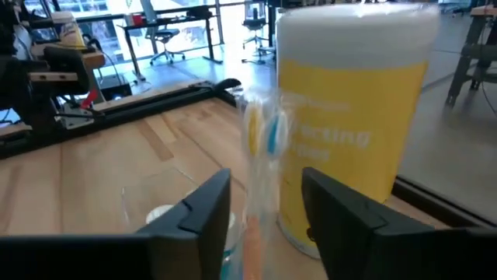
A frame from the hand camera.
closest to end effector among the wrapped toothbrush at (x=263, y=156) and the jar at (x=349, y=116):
the wrapped toothbrush
